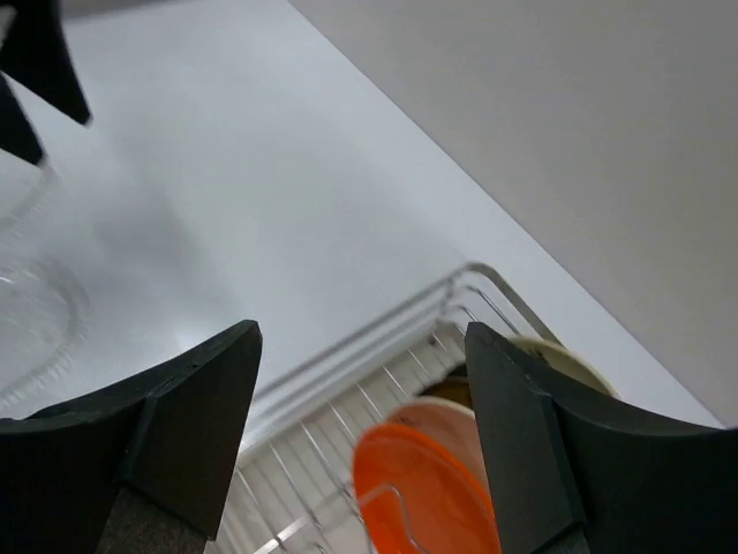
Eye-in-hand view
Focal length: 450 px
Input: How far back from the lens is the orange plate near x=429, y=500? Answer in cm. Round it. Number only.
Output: 29
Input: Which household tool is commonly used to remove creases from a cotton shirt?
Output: A clothes iron
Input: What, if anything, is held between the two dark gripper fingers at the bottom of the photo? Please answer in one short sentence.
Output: The gripper does not appear to be holding anything, as its fingers are apart.
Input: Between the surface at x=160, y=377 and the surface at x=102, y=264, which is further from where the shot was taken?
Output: surface at x=102, y=264
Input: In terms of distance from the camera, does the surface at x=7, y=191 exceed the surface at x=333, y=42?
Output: No.
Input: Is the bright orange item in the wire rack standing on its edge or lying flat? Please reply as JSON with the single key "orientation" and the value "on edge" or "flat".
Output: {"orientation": "on edge"}
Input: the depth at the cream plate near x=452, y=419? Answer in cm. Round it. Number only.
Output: 30
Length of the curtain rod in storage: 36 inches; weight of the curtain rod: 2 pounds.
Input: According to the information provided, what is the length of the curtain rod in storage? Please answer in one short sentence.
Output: The curtain rod in storage is 36 inches long.
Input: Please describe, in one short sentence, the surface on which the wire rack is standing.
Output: The wire rack is standing on a smooth white surface.
